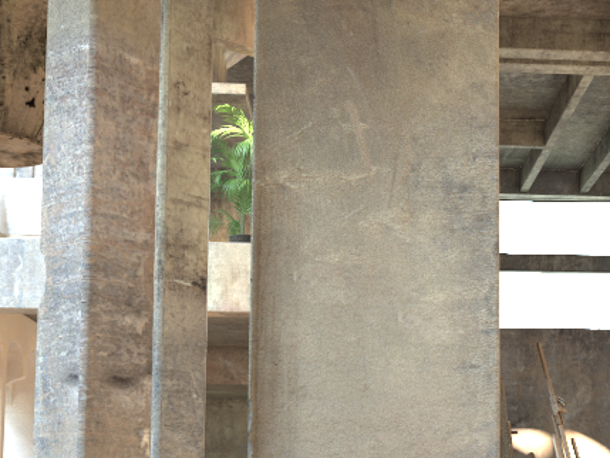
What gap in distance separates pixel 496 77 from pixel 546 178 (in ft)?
80.0

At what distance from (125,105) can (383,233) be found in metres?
1.25

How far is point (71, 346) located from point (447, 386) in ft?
5.34

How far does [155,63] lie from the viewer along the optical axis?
17.0 ft

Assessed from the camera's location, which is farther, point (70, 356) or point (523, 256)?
point (523, 256)

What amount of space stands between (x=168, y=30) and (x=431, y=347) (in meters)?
2.50

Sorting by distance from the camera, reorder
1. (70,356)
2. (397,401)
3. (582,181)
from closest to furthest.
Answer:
(70,356) < (397,401) < (582,181)

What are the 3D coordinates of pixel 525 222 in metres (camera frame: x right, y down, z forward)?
(10.26, -0.34, 58.07)

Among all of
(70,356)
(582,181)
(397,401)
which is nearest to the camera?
(70,356)

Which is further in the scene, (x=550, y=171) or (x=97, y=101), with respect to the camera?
(x=550, y=171)

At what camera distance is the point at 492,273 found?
18.1 feet

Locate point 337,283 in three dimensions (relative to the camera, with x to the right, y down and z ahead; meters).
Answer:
(0.14, 0.24, 5.53)

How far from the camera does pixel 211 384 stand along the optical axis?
774 inches

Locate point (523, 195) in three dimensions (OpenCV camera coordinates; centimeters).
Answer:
(519, -81, 2963)

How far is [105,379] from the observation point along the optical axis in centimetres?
477

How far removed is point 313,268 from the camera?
5.55m

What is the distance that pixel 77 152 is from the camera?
16.2 ft

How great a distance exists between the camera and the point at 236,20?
40.4ft

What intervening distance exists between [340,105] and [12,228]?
8.70 meters

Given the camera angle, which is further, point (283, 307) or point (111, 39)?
point (283, 307)

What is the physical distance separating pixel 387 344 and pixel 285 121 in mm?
1092

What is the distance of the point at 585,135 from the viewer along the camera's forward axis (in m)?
26.9

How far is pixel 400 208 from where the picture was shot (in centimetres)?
560
